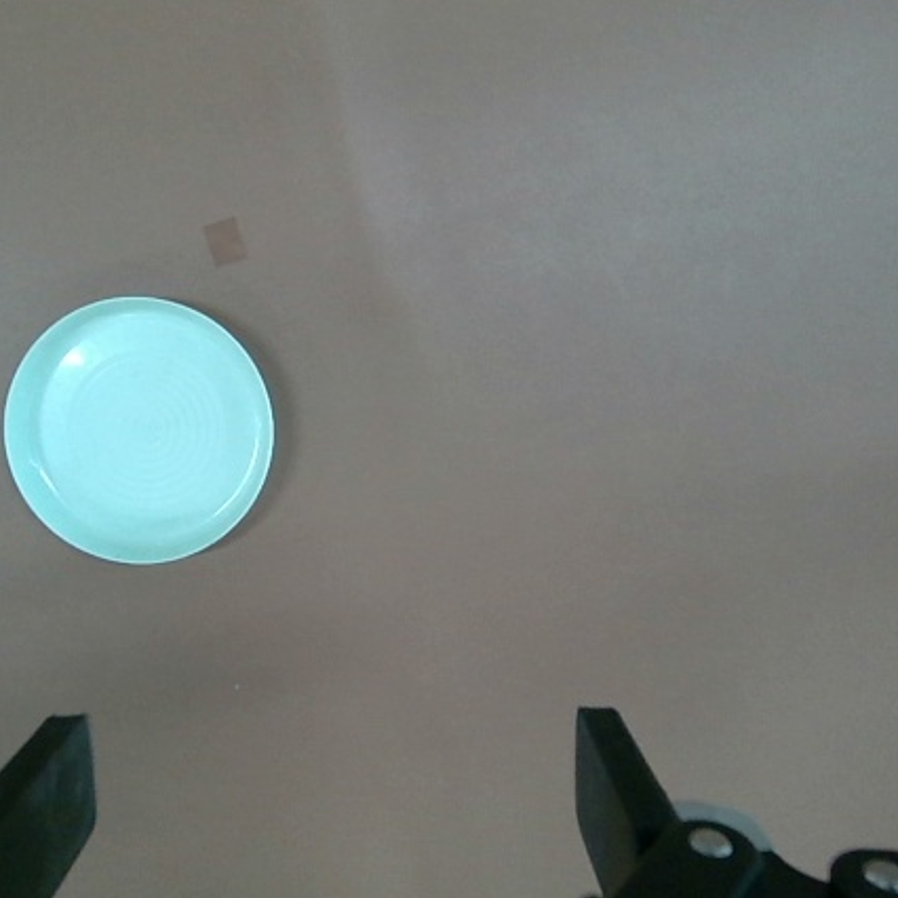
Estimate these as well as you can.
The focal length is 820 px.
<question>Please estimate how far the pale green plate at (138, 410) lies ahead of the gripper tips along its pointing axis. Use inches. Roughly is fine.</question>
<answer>16 in</answer>
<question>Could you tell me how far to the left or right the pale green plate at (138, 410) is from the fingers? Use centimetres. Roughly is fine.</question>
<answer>17 cm to the left</answer>
